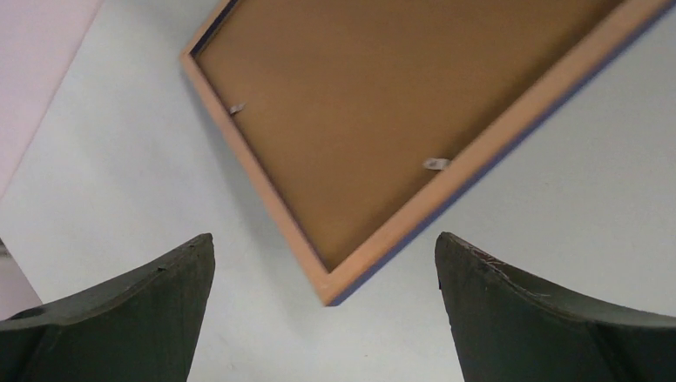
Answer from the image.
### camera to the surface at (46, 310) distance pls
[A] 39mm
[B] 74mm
B

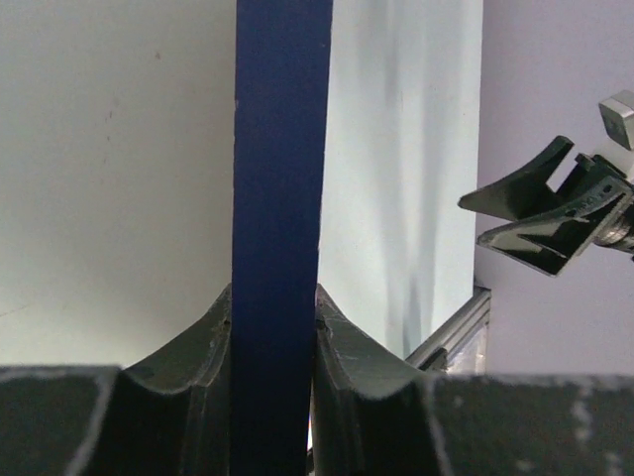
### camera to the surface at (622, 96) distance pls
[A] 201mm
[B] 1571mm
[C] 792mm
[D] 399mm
D

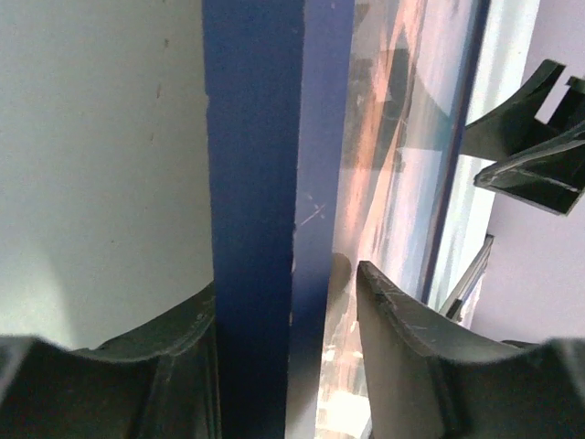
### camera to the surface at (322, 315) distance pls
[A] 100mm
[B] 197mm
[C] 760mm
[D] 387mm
A

